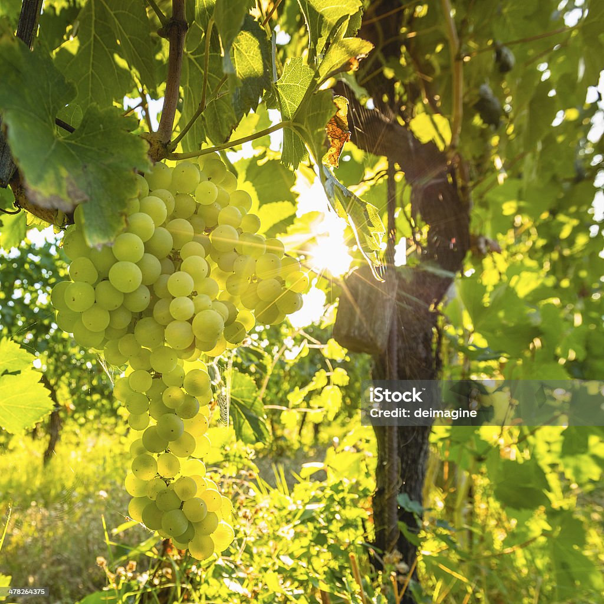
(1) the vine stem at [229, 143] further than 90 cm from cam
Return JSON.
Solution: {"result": false}
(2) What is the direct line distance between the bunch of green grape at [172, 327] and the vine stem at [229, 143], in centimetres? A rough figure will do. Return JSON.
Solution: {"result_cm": 12}
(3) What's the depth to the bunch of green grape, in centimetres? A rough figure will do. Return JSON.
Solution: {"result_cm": 35}
